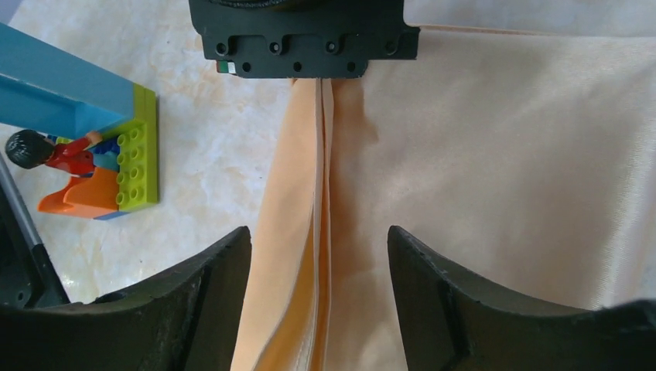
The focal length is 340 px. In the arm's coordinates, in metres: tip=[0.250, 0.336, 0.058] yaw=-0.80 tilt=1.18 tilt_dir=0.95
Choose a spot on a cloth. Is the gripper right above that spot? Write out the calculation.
Cloth: at (481, 147)
Where the gripper would land: (350, 243)
Gap right in the picture ≈ 0.072 m
Gap up in the picture ≈ 0.046 m
Picture right, in the arm's axes = (cos(yaw), sin(yaw)) = (cos(-0.80), sin(-0.80)) = (0.697, -0.717)
Picture up, in the arm's axes = (-sin(yaw), cos(yaw)) = (0.717, 0.697)
Move = gap right * picture right + gap up * picture up = 0.072 * (0.697, -0.717) + 0.046 * (0.717, 0.697) = (0.083, -0.020) m
Goal = tip + move = (0.250, 0.336) + (0.083, -0.020) = (0.333, 0.316) m
Distance to move = sqrt(0.083^2 + (-0.020)^2) = 0.085 m
Lined up (within 0.02 m)? 0.085 >= 0.02, so no
